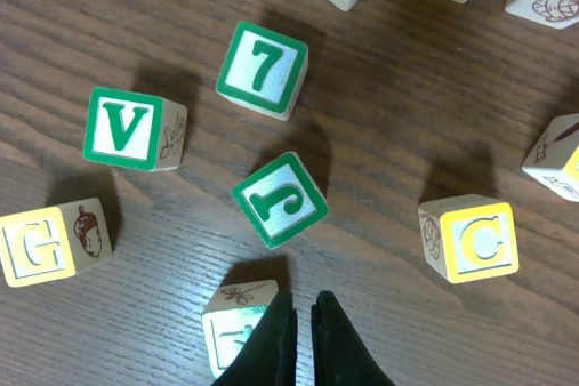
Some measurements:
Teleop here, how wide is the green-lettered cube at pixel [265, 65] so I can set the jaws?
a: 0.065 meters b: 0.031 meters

b

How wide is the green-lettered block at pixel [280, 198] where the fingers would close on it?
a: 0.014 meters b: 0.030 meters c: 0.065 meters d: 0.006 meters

b

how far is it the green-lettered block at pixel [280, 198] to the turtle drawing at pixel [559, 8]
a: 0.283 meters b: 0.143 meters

b

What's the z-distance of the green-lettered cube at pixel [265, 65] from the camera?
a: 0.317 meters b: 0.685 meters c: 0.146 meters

c

